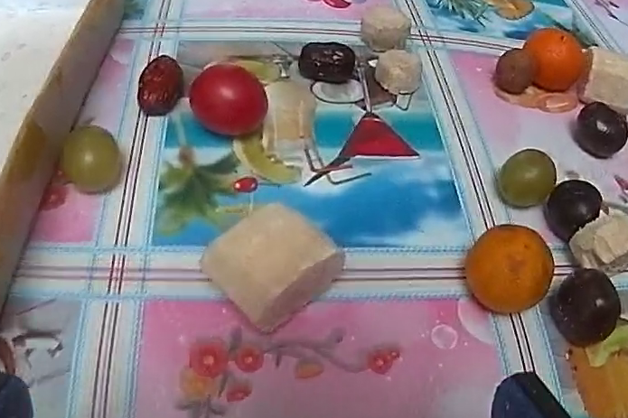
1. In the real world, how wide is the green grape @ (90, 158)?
2.3 cm
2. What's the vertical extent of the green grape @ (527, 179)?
1.9 cm
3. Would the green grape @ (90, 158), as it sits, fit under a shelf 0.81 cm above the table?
no
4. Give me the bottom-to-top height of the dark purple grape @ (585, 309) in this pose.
2.1 cm
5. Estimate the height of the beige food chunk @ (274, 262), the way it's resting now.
3.1 cm
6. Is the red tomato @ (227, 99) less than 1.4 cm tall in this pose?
no
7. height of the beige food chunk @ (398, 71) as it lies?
1.5 cm
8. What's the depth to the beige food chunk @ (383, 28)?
26.2 cm
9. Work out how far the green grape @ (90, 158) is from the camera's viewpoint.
20.3 cm
